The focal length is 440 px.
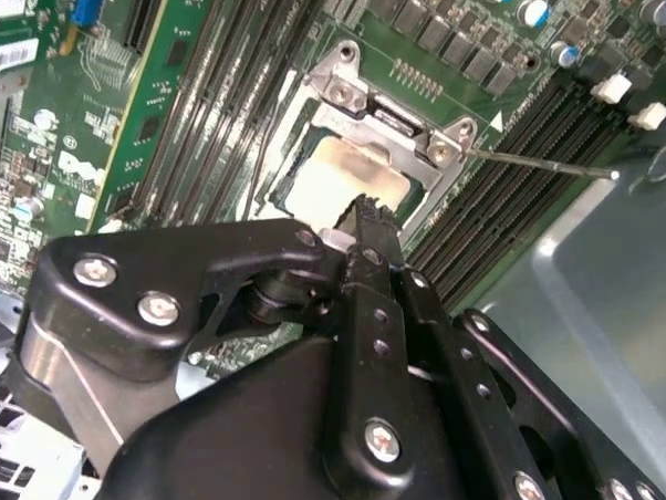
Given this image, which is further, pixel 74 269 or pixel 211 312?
pixel 211 312

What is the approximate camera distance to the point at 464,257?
0.210m

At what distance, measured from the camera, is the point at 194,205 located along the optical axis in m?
0.195

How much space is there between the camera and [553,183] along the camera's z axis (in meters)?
0.189

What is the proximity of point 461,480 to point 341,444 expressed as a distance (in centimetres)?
2.5

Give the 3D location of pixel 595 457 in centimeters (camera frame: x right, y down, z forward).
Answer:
(5.2, 4.1, 8.5)

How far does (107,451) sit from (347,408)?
0.112ft

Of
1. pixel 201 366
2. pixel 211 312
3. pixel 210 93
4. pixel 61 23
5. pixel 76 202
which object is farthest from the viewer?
pixel 201 366

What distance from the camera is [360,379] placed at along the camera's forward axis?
71 mm

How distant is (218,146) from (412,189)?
3.26 inches

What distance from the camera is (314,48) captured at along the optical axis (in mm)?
161

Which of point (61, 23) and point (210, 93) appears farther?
point (210, 93)

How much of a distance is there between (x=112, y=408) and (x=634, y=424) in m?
0.147

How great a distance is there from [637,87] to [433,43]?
3.00 inches

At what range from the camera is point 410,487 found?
6.4cm

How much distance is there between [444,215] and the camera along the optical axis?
7.79 inches

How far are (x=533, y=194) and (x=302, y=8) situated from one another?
0.400 ft

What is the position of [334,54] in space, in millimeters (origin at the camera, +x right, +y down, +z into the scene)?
(1, -72, 161)

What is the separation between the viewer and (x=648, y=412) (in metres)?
0.132

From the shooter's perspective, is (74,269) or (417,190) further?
(417,190)

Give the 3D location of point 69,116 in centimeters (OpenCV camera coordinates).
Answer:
(-10.7, -5.4, 17.7)

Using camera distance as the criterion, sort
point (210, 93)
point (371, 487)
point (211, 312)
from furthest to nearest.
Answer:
point (210, 93) > point (211, 312) > point (371, 487)

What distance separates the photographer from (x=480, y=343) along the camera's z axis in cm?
11.1
